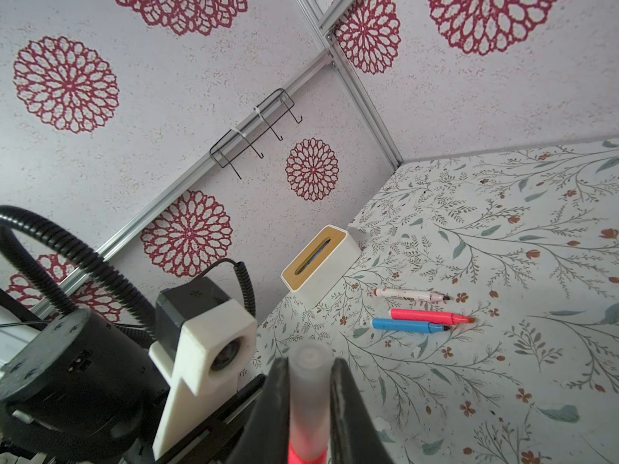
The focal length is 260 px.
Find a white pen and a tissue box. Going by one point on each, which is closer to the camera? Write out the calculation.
White pen: pixel (433, 297), depth ≈ 38.7 cm
Tissue box: pixel (330, 253), depth ≈ 57.1 cm
Comparison: 38.7 < 57.1
Closer to the camera: white pen
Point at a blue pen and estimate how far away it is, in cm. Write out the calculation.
Position in the image: (387, 324)
Opposite edges: (372, 323), (449, 329)
Span in pixels = √((449 - 372)² + (329 - 323)²) = 77 px
Real span ≈ 11.5 cm
Distance = focal length × real span / span in pixels = 260 × 11.5 / 77 = 38.8 cm
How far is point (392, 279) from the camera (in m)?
0.485
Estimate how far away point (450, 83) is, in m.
0.567
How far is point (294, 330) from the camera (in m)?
0.561
